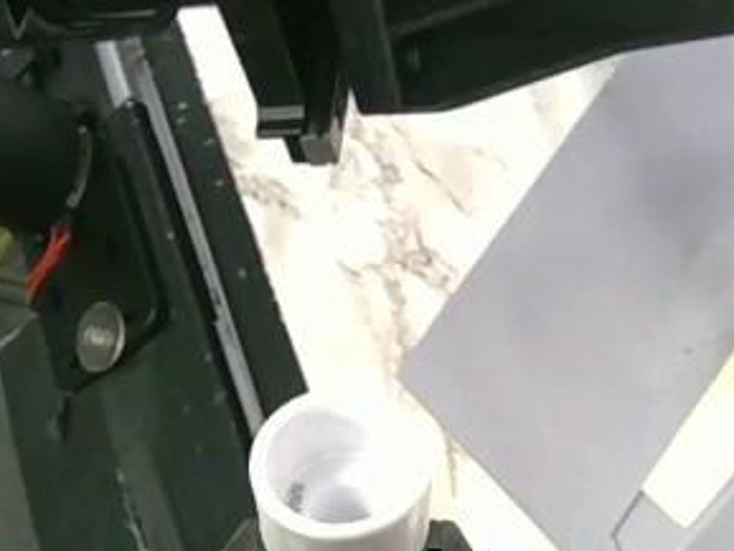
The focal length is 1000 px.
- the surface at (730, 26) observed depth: 22.0 cm
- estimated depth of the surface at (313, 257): 37.3 cm
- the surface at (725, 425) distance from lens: 26.6 cm
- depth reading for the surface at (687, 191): 28.9 cm
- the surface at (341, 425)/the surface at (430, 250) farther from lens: The surface at (430, 250)
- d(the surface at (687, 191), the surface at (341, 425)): 20.8 cm
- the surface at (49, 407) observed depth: 44.7 cm
